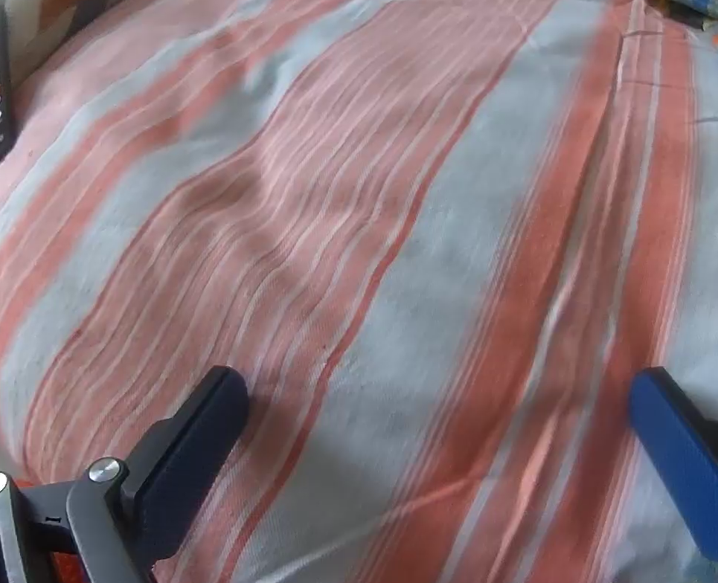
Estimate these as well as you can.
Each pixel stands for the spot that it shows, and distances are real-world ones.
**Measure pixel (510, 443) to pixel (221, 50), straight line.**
226 millimeters

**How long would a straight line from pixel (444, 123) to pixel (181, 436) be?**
128 millimeters

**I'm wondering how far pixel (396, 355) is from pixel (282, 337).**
30 millimeters

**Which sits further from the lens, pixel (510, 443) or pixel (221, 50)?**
pixel (221, 50)

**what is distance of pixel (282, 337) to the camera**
119 millimeters

